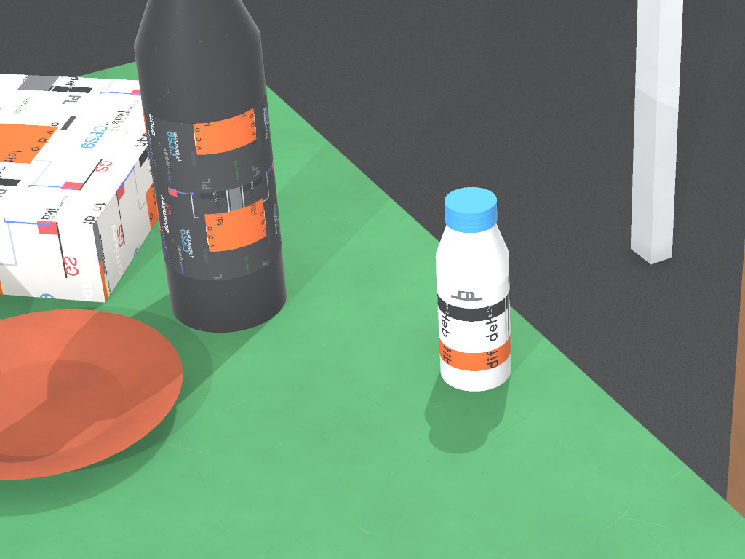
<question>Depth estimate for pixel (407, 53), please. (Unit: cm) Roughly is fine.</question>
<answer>351 centimetres or so.</answer>
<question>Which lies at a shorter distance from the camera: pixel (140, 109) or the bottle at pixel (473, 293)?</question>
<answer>The bottle at pixel (473, 293), it seems.</answer>
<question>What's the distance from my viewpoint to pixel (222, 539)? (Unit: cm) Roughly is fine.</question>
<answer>93 centimetres from the camera.</answer>
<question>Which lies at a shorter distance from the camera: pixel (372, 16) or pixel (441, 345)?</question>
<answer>It looks like pixel (441, 345) is nearer.</answer>
